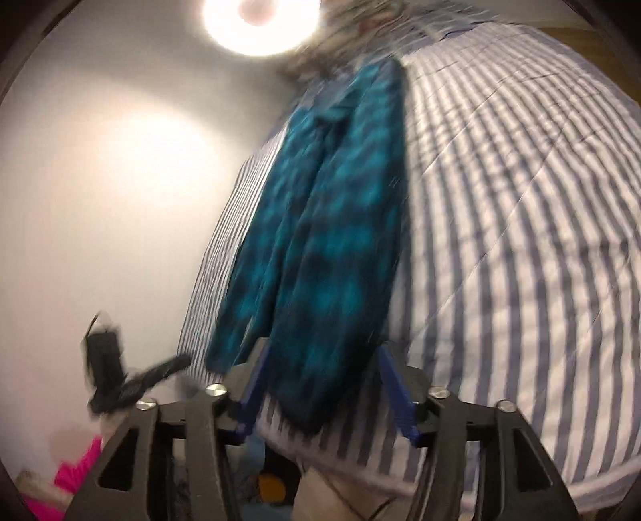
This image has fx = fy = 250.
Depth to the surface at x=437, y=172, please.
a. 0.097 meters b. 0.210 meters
b
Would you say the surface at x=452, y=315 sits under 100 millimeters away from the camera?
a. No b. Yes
a
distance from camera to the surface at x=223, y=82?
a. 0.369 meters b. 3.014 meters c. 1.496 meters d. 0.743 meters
d
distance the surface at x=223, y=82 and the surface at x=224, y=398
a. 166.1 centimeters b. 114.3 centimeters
b
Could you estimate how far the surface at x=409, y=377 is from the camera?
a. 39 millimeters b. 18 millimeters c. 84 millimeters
c
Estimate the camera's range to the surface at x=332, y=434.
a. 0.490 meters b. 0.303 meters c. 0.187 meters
c
